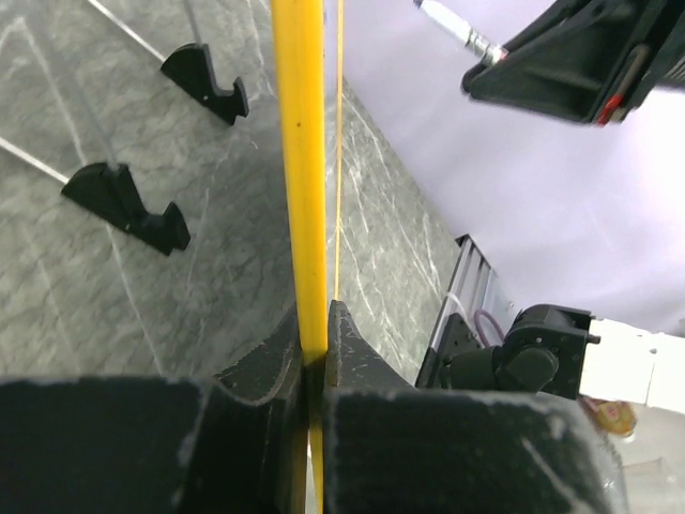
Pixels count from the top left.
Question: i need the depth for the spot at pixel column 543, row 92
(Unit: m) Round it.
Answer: about 0.27 meters

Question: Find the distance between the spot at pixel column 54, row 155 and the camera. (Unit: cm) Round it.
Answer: about 25 centimeters

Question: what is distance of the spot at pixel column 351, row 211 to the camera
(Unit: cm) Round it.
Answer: about 46 centimeters

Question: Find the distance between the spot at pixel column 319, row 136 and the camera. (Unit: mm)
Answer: about 69 millimeters

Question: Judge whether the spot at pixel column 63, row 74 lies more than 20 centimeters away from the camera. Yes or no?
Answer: yes

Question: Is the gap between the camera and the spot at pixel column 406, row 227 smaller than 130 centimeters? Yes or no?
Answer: yes

